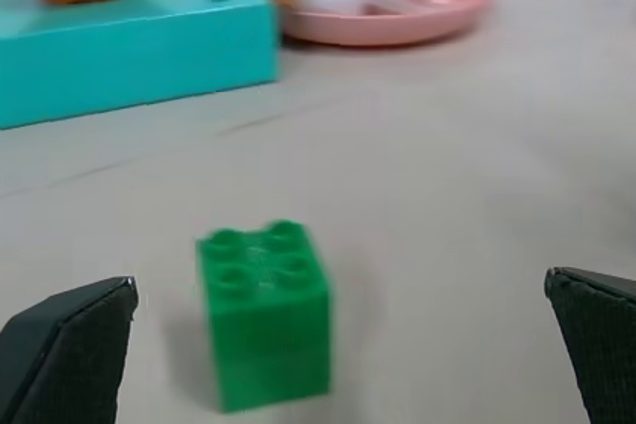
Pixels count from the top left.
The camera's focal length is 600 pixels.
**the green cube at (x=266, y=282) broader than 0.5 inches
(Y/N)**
Y

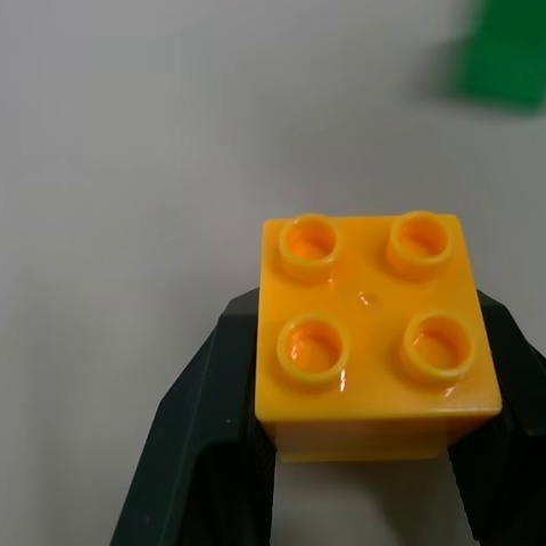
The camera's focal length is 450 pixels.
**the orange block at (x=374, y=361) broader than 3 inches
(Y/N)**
N

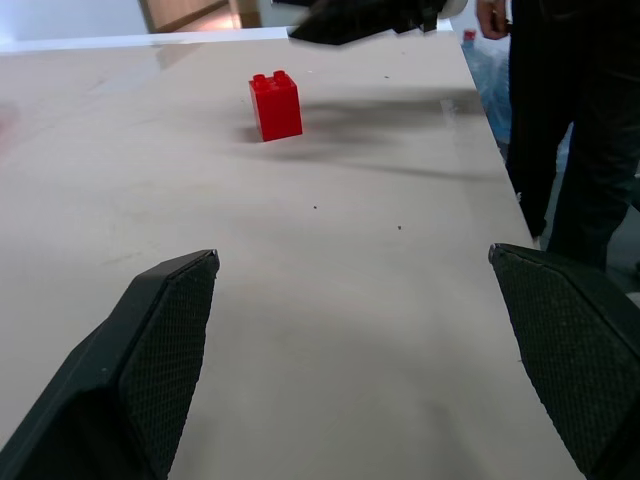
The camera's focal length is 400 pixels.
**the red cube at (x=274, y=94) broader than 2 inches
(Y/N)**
N

